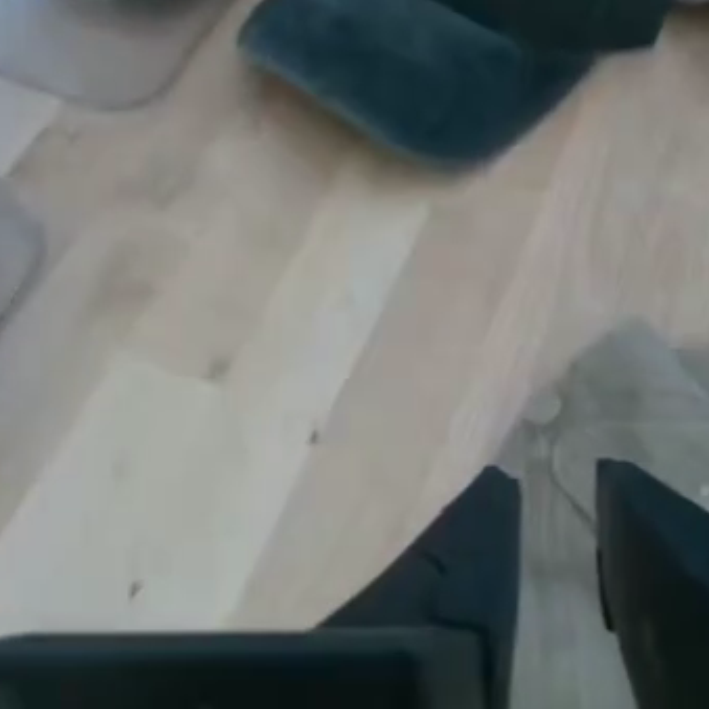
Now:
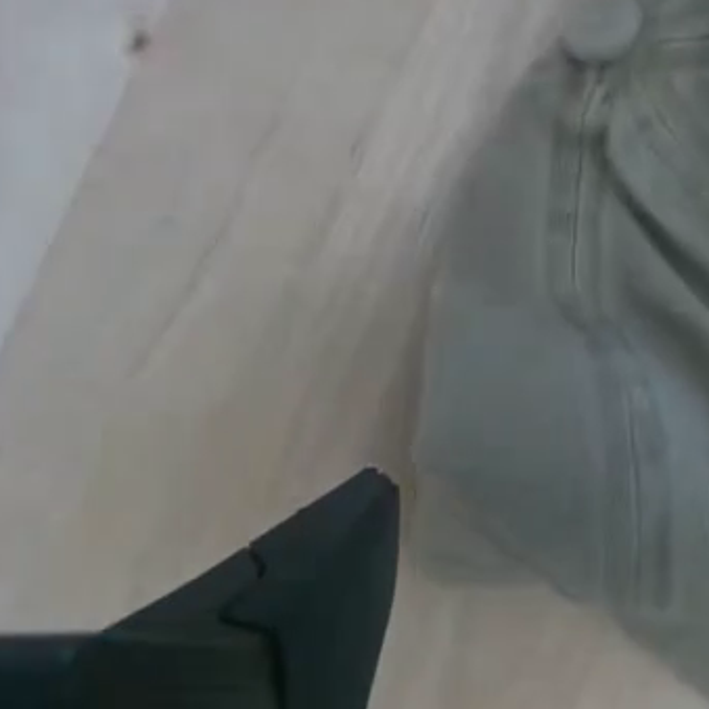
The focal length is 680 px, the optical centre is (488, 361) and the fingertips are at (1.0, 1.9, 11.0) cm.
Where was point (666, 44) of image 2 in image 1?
[580, 412]
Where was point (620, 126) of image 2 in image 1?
[558, 457]
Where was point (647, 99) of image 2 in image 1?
[572, 441]
